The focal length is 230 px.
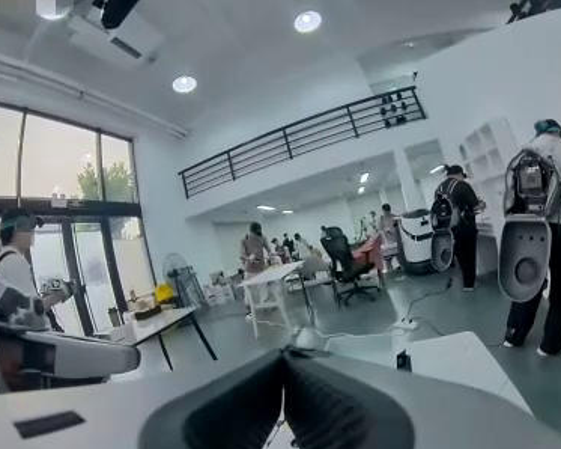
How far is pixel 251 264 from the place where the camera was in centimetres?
350.9

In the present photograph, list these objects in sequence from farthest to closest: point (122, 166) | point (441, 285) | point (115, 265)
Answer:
point (122, 166) → point (115, 265) → point (441, 285)

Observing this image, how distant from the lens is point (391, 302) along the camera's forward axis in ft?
8.70

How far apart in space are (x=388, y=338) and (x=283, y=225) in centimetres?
528.4

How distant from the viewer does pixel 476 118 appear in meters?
2.18

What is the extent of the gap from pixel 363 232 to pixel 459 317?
11.705ft

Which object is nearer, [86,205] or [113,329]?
[113,329]

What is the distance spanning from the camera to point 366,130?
4286 millimetres

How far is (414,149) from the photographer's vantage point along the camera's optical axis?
12.735ft

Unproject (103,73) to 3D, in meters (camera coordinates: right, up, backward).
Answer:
(-3.555, 3.075, -3.398)

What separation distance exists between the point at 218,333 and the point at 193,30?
5221 millimetres

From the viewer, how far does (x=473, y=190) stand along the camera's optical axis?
2019mm

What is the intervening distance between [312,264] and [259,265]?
830 millimetres

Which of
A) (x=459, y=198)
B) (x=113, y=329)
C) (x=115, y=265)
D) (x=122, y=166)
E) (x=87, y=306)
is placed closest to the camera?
(x=113, y=329)

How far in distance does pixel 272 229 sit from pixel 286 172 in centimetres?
160.6

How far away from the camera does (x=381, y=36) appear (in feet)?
12.57

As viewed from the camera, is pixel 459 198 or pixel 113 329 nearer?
pixel 113 329

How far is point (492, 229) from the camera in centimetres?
199.9

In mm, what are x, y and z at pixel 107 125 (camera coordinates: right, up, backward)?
(-3952, 2291, -4254)

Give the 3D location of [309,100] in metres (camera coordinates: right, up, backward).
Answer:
(0.619, 2.720, -4.609)

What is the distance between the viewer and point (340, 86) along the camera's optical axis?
14.384 feet

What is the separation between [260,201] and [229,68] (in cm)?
306.2

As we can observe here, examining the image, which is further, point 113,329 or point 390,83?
point 390,83
